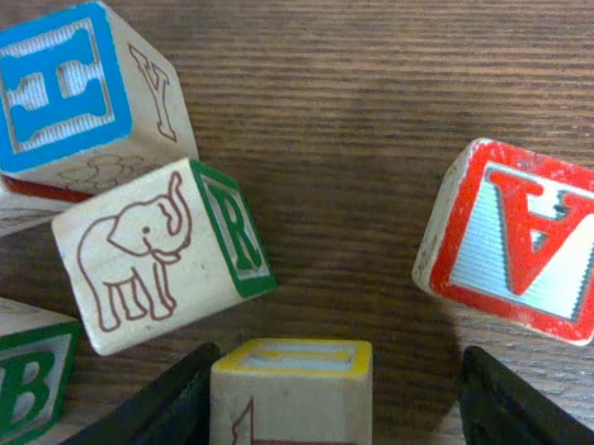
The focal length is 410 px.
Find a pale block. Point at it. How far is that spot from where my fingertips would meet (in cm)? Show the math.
Where the fingertips would meet: at (338, 366), depth ≈ 9.5 cm
Pale block: at (160, 246), depth ≈ 8.3 cm
Forward = object depth − fingertip depth = 8.3 − 9.5 = -1.2 cm
Right of the fingertips ≈ -3.6 cm
Down from the fingertips ≈ -2.9 cm
Straight-line distance = √(forward² + right² + down²) = √((-1.2)² + (-3.6)² + (-2.9)²) = 4.8 cm
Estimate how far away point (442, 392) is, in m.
0.105
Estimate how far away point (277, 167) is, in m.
0.116
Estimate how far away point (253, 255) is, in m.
0.098
